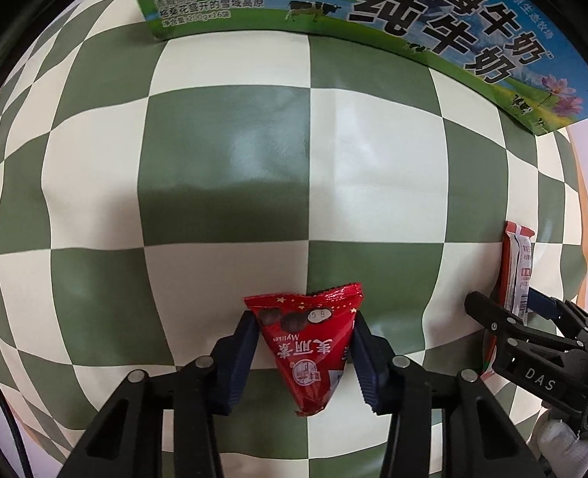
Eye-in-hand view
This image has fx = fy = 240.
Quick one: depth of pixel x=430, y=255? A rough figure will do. The distance from the camera to pixel x=430, y=255 is 0.12 m.
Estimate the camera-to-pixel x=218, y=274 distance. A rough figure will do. Measured from the camera, pixel x=218, y=274 is 0.11 m away.
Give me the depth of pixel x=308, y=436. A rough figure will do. From where the picture was taken, pixel x=308, y=436 is about 0.12 m away.
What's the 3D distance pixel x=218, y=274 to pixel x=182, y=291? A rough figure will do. A string stretched from pixel x=218, y=274 to pixel x=182, y=291 would measure 0.02 m.
